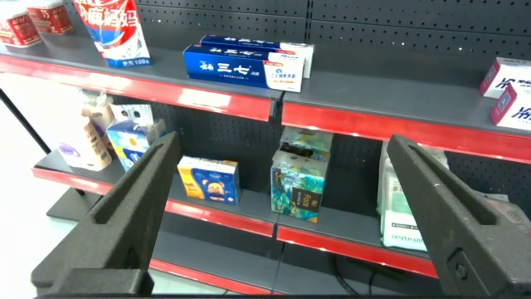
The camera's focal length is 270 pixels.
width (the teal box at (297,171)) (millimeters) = 131
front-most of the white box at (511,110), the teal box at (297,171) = white box
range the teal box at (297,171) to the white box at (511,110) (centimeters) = 39
